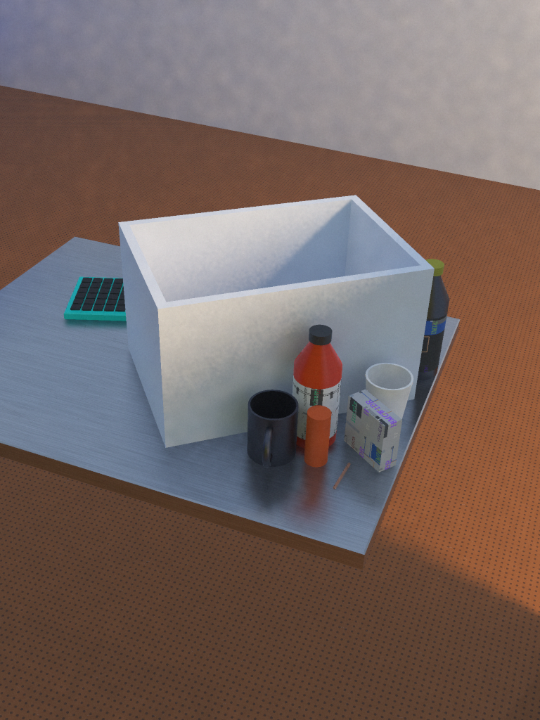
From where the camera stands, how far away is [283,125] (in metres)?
4.162

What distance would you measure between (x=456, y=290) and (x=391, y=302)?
6.206ft

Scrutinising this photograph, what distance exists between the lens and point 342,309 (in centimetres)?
111.1

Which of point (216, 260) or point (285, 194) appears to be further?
point (285, 194)

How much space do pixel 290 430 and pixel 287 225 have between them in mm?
368

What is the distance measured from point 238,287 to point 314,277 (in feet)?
0.433

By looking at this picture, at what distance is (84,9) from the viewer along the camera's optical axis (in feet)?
14.254

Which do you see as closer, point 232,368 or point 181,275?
point 232,368

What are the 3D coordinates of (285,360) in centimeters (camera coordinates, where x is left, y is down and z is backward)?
(-2.0, 0.0, -112.6)

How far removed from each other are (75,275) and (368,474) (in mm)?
723

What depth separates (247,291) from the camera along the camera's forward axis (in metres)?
1.059

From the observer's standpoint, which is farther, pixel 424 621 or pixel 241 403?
pixel 424 621

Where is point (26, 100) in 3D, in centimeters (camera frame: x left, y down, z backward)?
(135.2, -143.8, -462.2)

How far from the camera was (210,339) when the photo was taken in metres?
1.067

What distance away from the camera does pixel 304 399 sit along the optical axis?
1.102m

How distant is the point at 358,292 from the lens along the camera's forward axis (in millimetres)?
1104

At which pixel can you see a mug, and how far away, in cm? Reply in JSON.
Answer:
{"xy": [269, 433], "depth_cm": 106.1}

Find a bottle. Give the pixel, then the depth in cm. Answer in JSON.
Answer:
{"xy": [317, 380], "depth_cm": 107.9}

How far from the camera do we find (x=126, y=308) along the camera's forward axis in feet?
4.234
